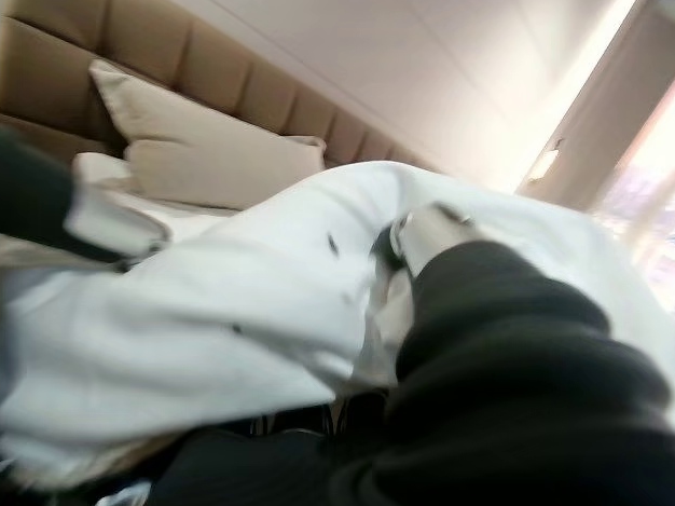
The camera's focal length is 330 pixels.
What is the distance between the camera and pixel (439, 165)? 202.3 centimetres
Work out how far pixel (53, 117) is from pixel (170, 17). 40.2 centimetres
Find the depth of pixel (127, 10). 84.8 centimetres
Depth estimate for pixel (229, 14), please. 108.9 centimetres
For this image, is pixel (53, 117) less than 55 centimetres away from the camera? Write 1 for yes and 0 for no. 0
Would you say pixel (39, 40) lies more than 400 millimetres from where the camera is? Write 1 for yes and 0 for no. 1
